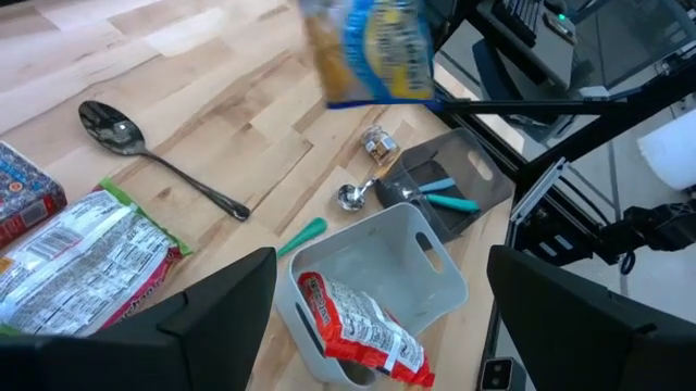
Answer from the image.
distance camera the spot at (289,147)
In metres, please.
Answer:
It's 0.492 m away.
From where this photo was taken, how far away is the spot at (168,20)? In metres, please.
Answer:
The depth is 0.496 m.
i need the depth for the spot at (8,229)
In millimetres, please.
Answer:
Somewhere near 277 mm.
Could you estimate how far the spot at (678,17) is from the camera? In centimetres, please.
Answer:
I'd estimate 151.2 cm.
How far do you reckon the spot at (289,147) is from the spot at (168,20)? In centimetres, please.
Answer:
Somewhere around 25.3 cm.
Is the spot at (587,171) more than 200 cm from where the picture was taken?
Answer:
yes
